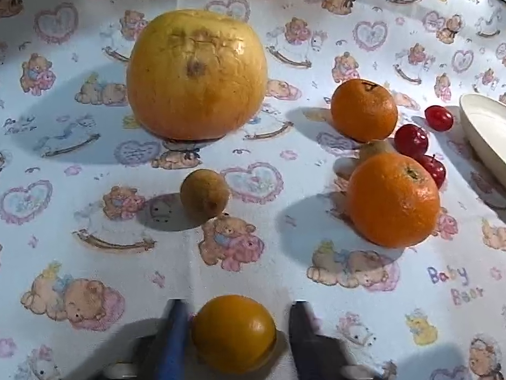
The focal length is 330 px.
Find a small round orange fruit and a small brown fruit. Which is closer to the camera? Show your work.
Small round orange fruit: pixel (363, 107), depth ≈ 19.9 cm
Small brown fruit: pixel (204, 193), depth ≈ 15.3 cm
Comparison: 15.3 < 19.9
Closer: small brown fruit
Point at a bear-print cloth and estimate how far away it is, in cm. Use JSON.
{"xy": [19, 176], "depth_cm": 17.4}
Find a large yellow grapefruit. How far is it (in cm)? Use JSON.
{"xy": [196, 78], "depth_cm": 15.6}
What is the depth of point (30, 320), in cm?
12.0
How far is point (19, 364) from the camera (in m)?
0.107
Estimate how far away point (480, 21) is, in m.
0.228
